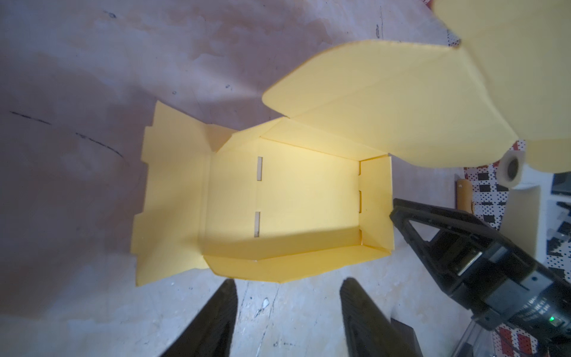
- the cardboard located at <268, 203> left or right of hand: left
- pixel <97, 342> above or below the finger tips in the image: below
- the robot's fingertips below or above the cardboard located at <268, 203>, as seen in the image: below
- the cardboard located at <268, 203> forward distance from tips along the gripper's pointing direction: 3.3 in
